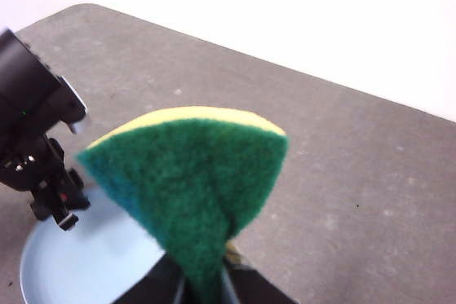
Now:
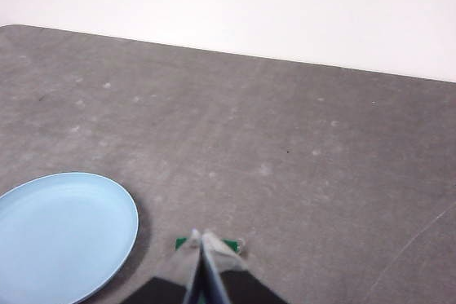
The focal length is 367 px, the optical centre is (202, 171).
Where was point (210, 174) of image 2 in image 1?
[273, 217]
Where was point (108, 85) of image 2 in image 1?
[179, 91]
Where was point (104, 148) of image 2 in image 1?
hidden
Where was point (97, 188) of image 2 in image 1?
hidden
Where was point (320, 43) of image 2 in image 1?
[410, 84]
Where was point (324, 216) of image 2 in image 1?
[388, 291]
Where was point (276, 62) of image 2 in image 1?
[356, 93]
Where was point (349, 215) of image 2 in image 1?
[415, 296]
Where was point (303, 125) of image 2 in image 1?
[378, 176]
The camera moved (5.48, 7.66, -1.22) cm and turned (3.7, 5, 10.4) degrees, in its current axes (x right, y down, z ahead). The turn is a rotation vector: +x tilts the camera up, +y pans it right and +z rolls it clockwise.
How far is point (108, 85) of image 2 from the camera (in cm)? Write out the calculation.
Match in image 1: (179, 91)
Lens distortion: small
Without the rotation = (179, 91) rotated by (-3.7, -5, -10.4) degrees = (135, 123)
Parallax in y = 123 − 85 = 38 px
Pixels from centre = 123 − 171 = -48 px
Depth = (focal length × move down − pixels from centre × move ahead) ÷ parallax = (367 × 7.66 − (-48) × (-1.22)) ÷ 38 = (2811.22 − 58.56) ÷ 38 = 2752.66 ÷ 38 = 72.4 cm
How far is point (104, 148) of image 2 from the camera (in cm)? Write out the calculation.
Match in image 1: hidden, so can't triangulate
Estimated depth ≈ 57.8 cm
